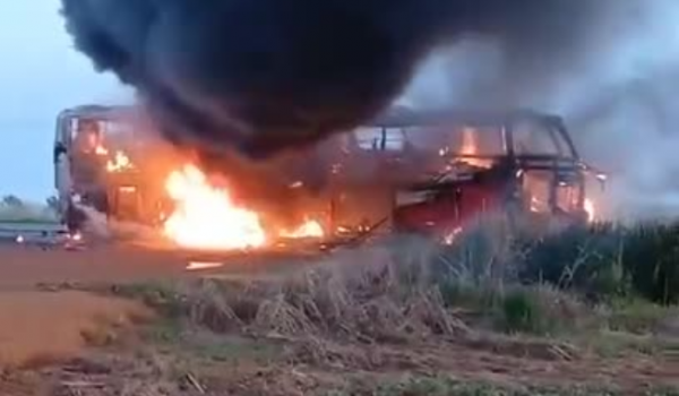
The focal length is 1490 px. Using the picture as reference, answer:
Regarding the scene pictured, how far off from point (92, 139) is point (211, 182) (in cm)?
209

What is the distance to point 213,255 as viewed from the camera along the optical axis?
20.2 m

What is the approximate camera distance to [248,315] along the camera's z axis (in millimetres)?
12828

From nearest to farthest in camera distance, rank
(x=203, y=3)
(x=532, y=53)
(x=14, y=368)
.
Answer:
(x=14, y=368)
(x=532, y=53)
(x=203, y=3)

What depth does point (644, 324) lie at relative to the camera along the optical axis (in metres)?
14.1

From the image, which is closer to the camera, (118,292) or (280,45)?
(118,292)

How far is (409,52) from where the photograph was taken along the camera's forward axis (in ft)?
59.8

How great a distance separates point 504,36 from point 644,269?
3051 millimetres

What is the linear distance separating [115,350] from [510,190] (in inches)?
401

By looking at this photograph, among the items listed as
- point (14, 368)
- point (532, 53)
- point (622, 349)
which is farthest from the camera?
point (532, 53)

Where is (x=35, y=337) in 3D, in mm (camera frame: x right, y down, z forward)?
(-2301, 1058, 11320)

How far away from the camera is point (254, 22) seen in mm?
18656

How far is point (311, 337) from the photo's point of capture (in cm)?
1182

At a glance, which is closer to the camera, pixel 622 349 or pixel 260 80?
pixel 622 349

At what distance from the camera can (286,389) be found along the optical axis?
31.7ft

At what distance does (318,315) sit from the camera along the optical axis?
500 inches

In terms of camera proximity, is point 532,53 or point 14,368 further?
point 532,53

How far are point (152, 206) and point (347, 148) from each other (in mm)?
3380

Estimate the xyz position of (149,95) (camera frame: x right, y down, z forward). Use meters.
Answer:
(-2.79, -1.51, 22.00)

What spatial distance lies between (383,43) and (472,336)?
6.44 metres

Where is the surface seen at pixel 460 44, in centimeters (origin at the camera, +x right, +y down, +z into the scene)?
(143, -181, 1769)

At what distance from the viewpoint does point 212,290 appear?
522 inches

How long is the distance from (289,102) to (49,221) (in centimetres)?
1719
